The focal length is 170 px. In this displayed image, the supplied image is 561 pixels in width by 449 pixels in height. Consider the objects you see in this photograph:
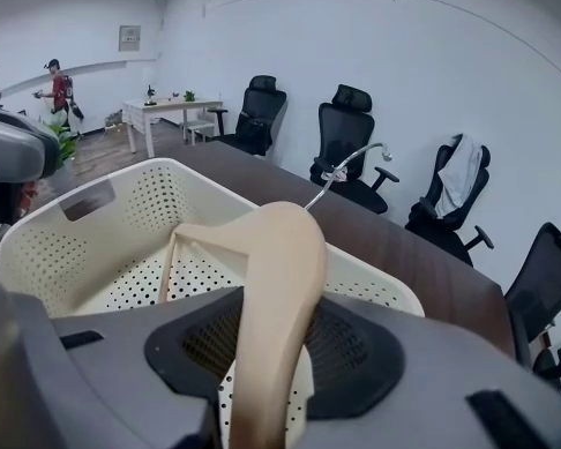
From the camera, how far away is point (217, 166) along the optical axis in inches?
20.66

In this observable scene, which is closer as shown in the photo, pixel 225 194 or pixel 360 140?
pixel 225 194

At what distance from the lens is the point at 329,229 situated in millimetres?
390

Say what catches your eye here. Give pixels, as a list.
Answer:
- hanger (278,257)
- basket (37,251)

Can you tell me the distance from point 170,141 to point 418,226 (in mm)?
3473

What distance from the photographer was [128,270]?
0.224 m

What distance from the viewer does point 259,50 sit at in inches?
54.94

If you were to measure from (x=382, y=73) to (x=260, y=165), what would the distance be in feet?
4.642

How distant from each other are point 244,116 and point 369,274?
1.998 metres

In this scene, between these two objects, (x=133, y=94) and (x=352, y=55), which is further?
(x=133, y=94)

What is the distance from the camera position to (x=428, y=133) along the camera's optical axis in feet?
3.319

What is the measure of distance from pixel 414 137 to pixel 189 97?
2370 millimetres

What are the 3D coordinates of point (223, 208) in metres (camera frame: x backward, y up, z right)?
(-0.201, 0.019, -0.068)

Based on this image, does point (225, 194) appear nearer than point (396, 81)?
Yes

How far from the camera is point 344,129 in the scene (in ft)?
4.092

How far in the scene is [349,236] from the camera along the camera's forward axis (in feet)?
1.257

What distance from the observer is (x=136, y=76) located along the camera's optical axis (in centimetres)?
232.1

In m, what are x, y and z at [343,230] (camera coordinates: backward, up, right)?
(-0.396, -0.015, 0.147)
